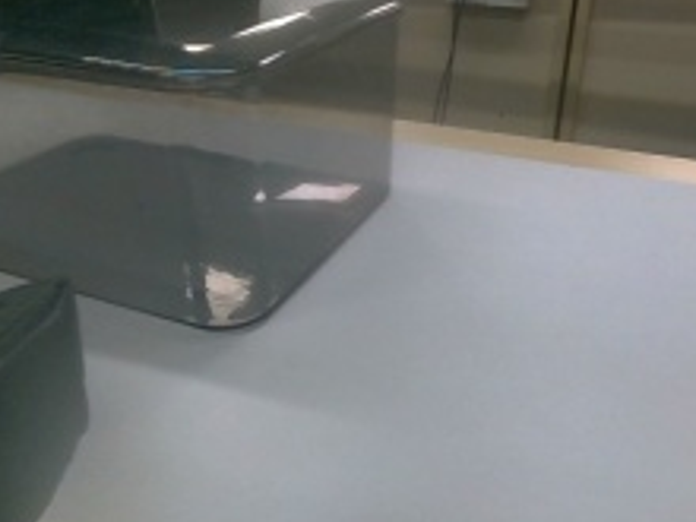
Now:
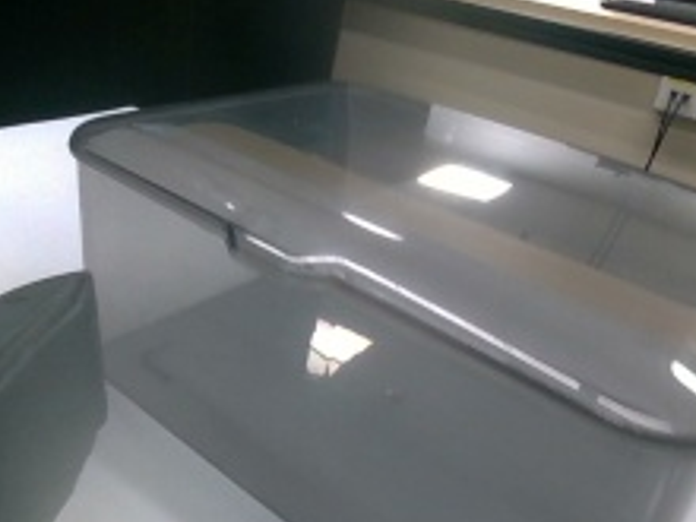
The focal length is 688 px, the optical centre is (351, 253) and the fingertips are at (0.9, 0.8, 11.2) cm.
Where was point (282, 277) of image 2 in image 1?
out of view
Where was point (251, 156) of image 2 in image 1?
out of view
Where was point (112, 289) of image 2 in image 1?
out of view
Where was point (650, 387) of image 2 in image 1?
[217, 56]
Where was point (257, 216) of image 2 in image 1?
out of view
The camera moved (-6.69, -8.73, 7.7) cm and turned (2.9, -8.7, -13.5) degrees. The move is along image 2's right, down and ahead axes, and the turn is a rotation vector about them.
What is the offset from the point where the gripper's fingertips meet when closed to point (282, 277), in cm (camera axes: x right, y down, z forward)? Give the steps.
Same point in image 1: out of view, so can't triangulate
Depth ≈ 19.7 cm
Right of the camera = (x - centre x) * depth / focal length = (282 - 351) * 19.7 / 688 = -2.0 cm
Down from the camera = (y - centre y) * depth / focal length = (277 - 253) * 19.7 / 688 = 0.7 cm
From the fingertips = (right, down, depth) - fingertips = (-2.0, 0.7, 19.7) - (0.9, 0.8, 11.2) = (-2.9, -0.1, 8.5) cm
Between the fingers? no
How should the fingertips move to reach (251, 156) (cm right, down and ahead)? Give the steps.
Same point in image 1: out of view, so can't triangulate
Depth ≈ 24.7 cm
Right of the camera = (x - centre x) * depth / focal length = (251 - 351) * 24.7 / 688 = -3.6 cm
Down from the camera = (y - centre y) * depth / focal length = (156 - 253) * 24.7 / 688 = -3.5 cm
From the fingertips = (right, down, depth) - fingertips = (-3.6, -3.5, 24.7) - (0.9, 0.8, 11.2) = (-4.5, -4.3, 13.5) cm
Between the fingers? no
